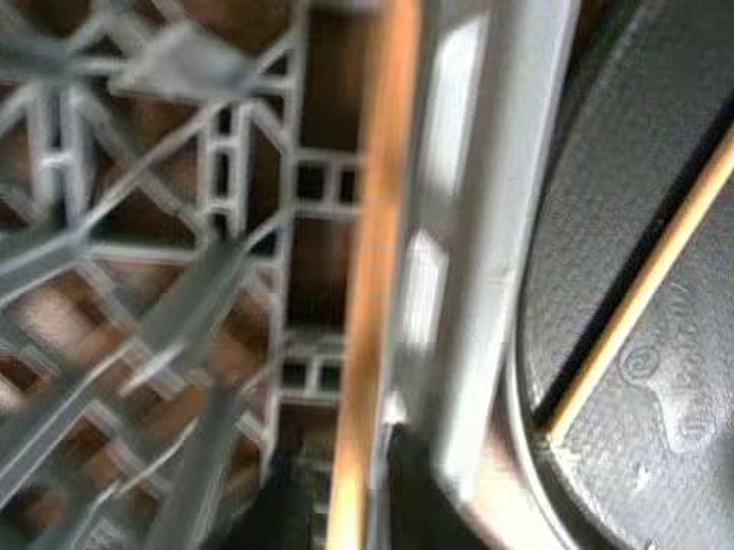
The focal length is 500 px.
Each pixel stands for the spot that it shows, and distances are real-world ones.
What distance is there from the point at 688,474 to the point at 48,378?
0.266 m

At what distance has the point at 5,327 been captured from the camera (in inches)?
6.46

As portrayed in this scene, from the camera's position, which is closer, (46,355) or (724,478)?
(46,355)

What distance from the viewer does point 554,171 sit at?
0.569 ft

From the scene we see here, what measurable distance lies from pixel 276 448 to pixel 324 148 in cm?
11.2

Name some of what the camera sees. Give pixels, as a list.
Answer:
- rack wall (477, 229)
- wooden chopstick (358, 336)

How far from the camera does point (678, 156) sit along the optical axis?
0.176m

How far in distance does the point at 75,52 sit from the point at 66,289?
0.079 meters

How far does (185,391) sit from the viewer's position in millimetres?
186

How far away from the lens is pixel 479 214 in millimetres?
75

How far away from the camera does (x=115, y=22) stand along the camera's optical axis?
139 millimetres

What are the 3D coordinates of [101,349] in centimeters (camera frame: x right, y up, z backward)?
(-9.6, -2.7, -17.8)

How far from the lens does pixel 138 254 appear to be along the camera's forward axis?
157mm

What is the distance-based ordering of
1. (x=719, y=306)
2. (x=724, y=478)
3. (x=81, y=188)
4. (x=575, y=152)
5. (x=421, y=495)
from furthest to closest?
(x=724, y=478) > (x=719, y=306) > (x=575, y=152) > (x=81, y=188) > (x=421, y=495)

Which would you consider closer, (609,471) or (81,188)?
(81,188)

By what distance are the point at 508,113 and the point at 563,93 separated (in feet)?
0.349

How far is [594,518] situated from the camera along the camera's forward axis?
0.222 metres

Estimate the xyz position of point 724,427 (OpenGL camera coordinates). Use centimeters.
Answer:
(15.2, -6.5, -21.2)
